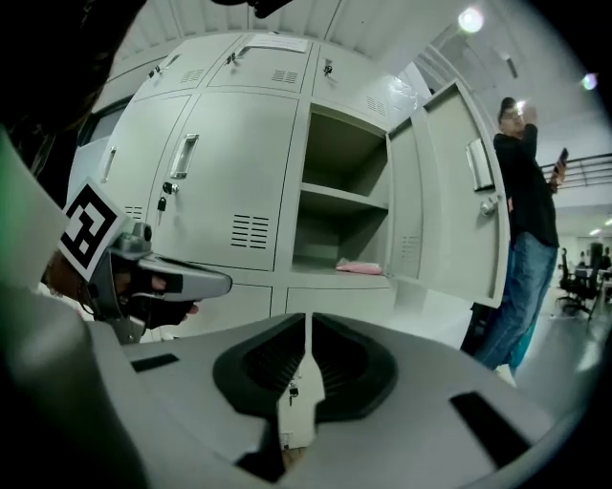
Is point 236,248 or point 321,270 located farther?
point 321,270

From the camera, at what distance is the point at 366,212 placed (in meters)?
0.51

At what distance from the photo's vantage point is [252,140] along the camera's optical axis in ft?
0.84

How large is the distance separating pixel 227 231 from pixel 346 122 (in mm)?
420

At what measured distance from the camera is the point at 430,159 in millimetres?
219

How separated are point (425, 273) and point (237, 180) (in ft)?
1.33

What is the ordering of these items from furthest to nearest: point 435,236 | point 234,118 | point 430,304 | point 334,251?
1. point 334,251
2. point 430,304
3. point 234,118
4. point 435,236

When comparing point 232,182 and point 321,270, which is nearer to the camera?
point 232,182

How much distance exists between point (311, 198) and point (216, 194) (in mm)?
251

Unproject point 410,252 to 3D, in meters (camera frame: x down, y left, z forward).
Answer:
(0.023, -0.232, 0.280)

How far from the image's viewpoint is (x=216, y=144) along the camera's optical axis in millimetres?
240

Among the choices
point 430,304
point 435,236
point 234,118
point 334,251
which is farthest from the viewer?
point 334,251

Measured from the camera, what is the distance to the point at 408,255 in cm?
28.4

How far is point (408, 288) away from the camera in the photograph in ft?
1.14

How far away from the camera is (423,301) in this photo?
360 mm

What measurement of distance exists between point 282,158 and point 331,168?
0.46 m

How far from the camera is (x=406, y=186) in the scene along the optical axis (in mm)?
299

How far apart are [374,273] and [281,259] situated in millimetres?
235

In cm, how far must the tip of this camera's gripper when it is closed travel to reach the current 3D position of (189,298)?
11.1

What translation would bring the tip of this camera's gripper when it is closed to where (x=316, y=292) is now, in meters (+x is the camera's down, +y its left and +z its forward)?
(0.053, -0.027, 0.185)

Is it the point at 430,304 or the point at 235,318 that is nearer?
the point at 235,318

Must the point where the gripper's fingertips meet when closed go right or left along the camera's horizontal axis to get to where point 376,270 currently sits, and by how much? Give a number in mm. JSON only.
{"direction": "right", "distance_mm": 183}

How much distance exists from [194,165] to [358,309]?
48.4 cm

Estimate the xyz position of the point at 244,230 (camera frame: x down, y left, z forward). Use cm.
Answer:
(-2.2, 11.7, 26.0)

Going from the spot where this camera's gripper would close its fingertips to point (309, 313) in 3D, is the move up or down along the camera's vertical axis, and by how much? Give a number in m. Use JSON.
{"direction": "down", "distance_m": 0.100}

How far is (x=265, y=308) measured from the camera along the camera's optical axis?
0.27m

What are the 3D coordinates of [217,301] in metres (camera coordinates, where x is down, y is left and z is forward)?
(0.117, 0.175, 0.248)
